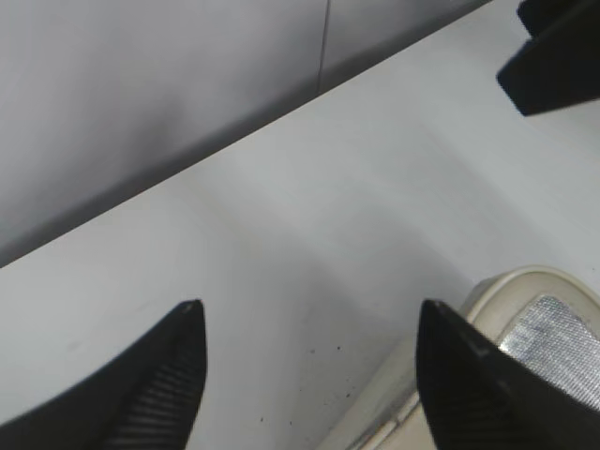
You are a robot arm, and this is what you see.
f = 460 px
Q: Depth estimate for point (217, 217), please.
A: 37.3 cm
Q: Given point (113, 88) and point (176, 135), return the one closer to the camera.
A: point (113, 88)
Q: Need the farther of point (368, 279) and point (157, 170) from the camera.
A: point (157, 170)
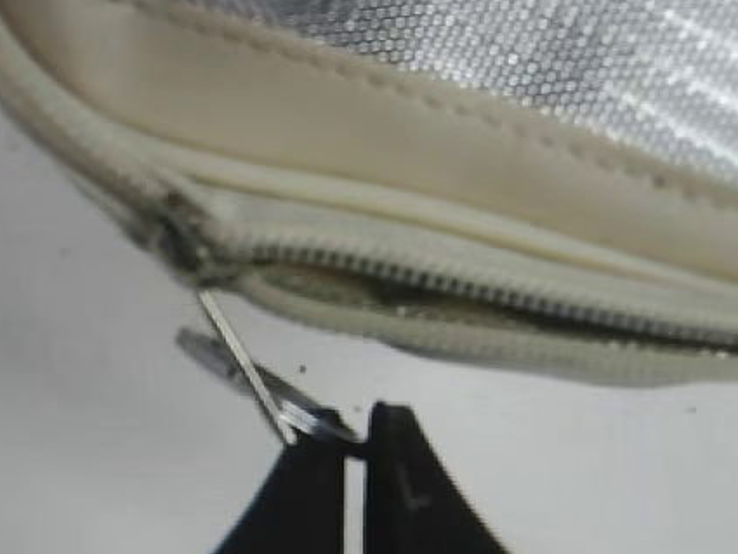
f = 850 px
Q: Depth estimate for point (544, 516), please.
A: 24.7 cm
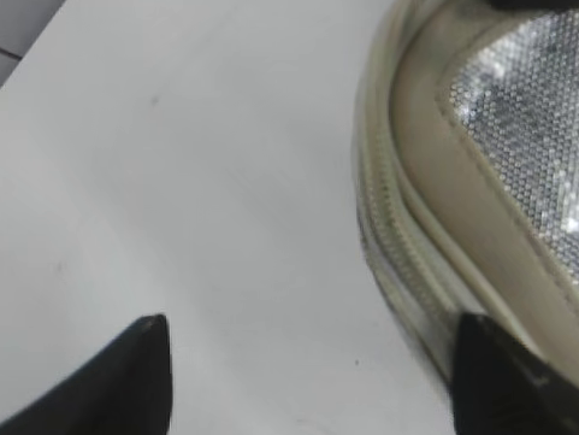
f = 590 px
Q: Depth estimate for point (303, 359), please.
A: 27.9 cm
